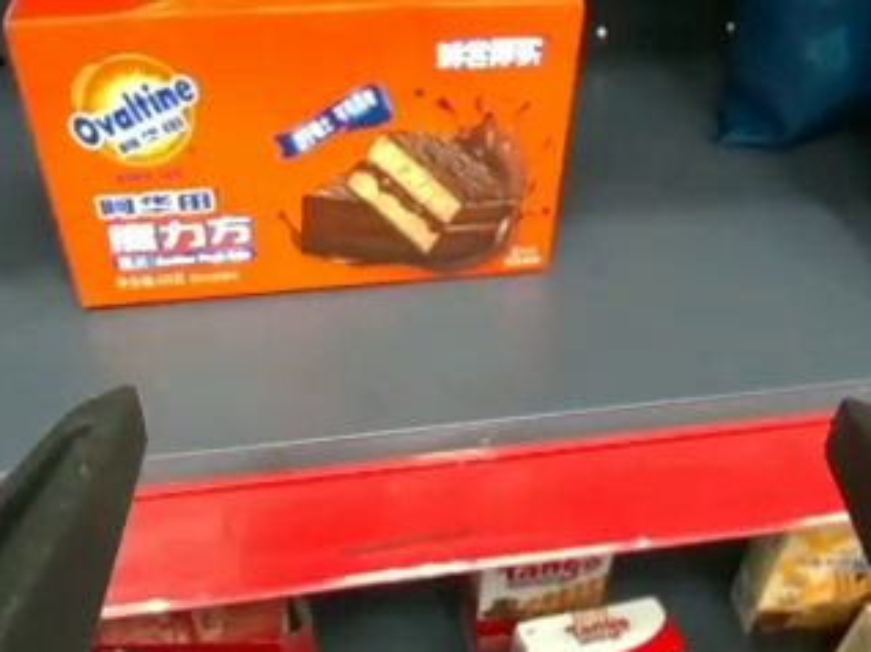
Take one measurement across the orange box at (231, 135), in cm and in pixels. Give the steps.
Real size ≈ 17.9 cm
Edge pixels: (37, 142), (568, 125)
Size in the image = √((568 - 37)² + (142 - 125)²) = 531 px
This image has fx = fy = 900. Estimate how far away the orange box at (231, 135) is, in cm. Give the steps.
Distance = focal length × real size / size in the image = 900 × 17.9 / 531 = 30.3 cm
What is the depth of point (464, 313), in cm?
33.6
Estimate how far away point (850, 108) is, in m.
0.427
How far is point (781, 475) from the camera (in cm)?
30.7
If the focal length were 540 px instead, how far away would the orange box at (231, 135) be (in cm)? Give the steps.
Distance = focal length × real size / size in the image = 540 × 17.9 / 531 = 18.2 cm
